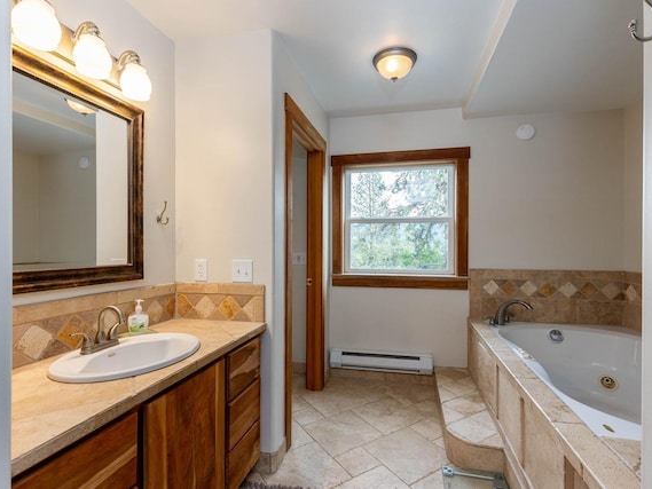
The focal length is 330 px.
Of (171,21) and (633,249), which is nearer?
(171,21)

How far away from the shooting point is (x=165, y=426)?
3.61 ft

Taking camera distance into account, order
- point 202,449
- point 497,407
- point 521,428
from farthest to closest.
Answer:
point 497,407 > point 521,428 > point 202,449

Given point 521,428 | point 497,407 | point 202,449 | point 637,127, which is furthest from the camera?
point 637,127

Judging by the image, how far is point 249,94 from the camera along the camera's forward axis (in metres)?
1.79

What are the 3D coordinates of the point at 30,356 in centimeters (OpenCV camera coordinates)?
(-105, 40, 119)

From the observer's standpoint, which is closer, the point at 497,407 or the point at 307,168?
the point at 497,407

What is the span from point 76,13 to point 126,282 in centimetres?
117

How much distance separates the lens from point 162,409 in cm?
109

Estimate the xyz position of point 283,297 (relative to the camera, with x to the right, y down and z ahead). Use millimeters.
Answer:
(-242, 303, 1900)

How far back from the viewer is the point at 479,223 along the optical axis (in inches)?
109

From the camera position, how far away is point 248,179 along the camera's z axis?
1.78 metres

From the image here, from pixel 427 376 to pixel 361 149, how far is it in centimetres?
209

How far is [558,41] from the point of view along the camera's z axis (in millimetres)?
1698

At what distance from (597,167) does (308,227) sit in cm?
237

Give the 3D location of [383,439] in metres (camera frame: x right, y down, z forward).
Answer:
(0.37, 1.24, 2.09)

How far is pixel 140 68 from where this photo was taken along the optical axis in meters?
1.53

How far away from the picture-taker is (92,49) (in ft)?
4.31

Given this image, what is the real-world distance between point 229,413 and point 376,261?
1.93 meters

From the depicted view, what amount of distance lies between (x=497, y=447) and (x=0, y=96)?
2.29 meters

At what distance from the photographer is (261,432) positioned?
179cm

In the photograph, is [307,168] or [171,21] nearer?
[171,21]

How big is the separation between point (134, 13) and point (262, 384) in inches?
79.2
